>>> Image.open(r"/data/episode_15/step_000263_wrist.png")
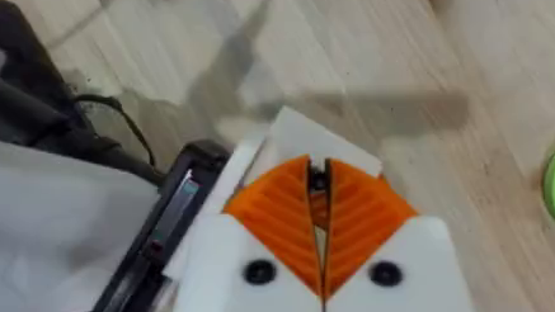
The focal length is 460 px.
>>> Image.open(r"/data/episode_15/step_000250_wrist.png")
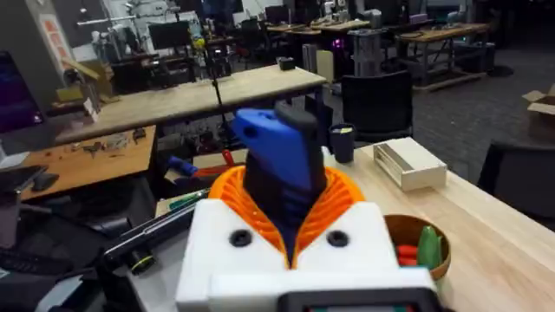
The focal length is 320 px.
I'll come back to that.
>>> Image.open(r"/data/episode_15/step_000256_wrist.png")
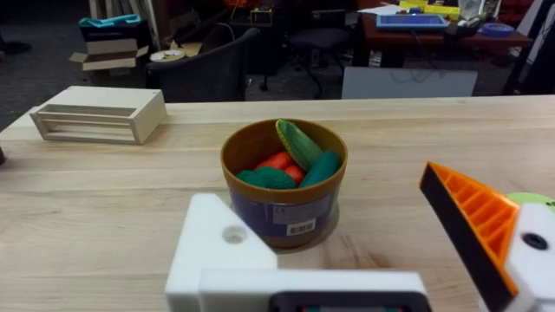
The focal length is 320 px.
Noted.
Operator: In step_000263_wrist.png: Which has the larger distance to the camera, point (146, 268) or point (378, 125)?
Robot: point (378, 125)
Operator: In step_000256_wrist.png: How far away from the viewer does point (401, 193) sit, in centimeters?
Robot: 43.1 centimeters
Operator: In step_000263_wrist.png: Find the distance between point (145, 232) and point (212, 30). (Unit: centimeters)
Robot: 22.6 centimeters
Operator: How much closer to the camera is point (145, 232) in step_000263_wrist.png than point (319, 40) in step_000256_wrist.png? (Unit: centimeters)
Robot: 235.2 centimeters
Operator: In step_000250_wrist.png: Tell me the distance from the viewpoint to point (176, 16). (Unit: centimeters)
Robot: 431.5 centimeters
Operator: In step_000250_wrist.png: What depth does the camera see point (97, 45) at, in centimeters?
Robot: 426.2 centimeters
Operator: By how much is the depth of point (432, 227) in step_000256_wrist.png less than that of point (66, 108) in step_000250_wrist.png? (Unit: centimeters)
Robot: 220.8 centimeters
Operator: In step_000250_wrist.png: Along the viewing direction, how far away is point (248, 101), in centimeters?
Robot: 259.5 centimeters
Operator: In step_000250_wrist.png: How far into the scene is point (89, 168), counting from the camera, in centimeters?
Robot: 162.3 centimeters
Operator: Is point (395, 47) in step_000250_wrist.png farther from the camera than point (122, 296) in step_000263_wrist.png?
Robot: yes
